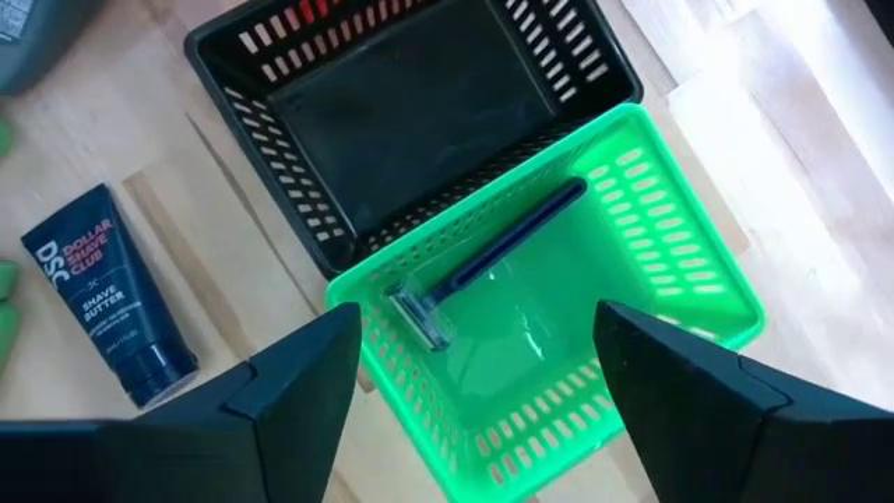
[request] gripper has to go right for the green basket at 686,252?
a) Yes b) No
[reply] a)
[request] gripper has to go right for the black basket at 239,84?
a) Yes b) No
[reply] b)
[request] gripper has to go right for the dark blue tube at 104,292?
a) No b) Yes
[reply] a)
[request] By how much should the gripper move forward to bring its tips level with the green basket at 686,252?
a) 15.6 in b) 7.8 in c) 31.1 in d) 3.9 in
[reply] d)
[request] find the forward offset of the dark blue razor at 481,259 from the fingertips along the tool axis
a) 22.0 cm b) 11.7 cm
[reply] b)
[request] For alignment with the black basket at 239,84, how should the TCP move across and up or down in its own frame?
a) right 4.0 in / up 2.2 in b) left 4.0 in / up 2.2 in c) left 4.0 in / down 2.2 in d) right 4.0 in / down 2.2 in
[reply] b)
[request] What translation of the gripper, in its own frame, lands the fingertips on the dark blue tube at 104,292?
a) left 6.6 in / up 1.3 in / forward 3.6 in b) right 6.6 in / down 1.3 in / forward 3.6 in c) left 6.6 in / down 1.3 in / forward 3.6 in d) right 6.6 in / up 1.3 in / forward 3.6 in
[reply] c)
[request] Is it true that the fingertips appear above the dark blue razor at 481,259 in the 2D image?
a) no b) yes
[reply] a)
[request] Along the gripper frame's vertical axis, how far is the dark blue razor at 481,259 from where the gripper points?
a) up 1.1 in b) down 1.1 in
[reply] b)
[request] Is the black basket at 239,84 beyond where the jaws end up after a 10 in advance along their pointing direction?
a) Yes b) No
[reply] b)
